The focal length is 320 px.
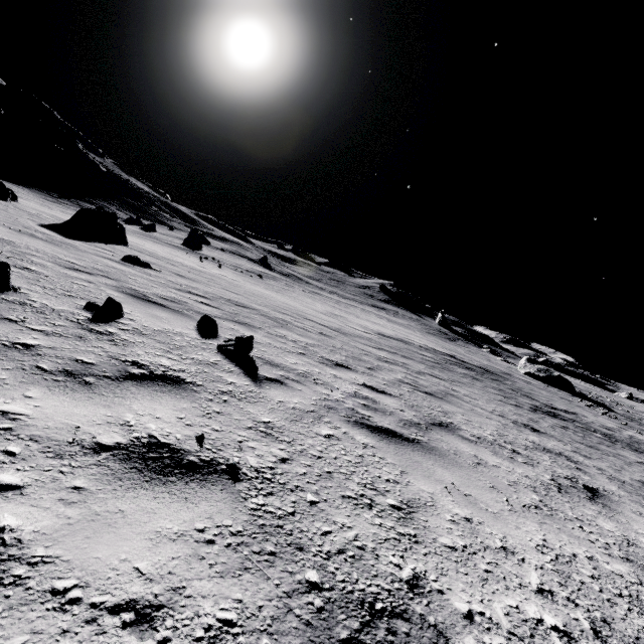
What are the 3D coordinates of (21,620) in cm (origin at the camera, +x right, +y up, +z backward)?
(-76, -75, -81)

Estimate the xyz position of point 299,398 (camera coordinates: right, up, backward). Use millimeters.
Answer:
(-239, -812, -3398)

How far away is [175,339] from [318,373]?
2.09m

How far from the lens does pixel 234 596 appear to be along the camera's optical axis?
3.57 ft

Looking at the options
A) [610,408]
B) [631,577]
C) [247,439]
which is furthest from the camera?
[610,408]

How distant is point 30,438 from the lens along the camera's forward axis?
1425 mm

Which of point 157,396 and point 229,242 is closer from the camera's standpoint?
point 157,396

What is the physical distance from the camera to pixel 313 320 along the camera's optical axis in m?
13.2

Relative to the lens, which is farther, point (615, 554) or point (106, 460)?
point (615, 554)

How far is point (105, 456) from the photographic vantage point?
58.8 inches

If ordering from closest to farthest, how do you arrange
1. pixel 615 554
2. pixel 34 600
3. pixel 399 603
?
1. pixel 34 600
2. pixel 399 603
3. pixel 615 554

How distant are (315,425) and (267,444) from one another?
2.45ft

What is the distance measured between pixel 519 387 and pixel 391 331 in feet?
29.6

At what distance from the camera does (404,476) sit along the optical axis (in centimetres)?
257

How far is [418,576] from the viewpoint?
1.53m

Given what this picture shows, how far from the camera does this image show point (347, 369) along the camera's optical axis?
6152 mm

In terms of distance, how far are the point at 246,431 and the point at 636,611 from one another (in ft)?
8.77

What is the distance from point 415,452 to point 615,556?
1.71m

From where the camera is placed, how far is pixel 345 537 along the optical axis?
1.59 m

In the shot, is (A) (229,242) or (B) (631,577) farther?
(A) (229,242)

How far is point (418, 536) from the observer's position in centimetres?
184

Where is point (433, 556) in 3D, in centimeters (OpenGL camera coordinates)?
(59, -125, -171)

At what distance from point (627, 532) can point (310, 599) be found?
409cm
